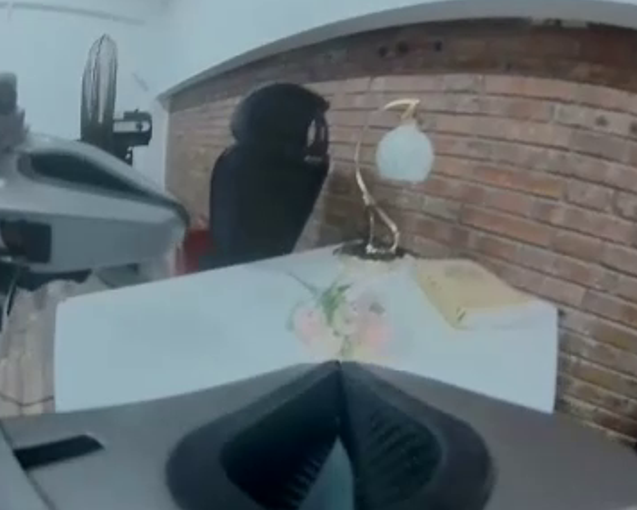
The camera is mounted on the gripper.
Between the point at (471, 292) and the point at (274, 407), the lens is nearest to the point at (274, 407).
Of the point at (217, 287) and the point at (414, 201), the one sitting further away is the point at (414, 201).
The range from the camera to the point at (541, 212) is 20.3 inches.
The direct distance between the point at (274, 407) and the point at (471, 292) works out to 19.3 inches.
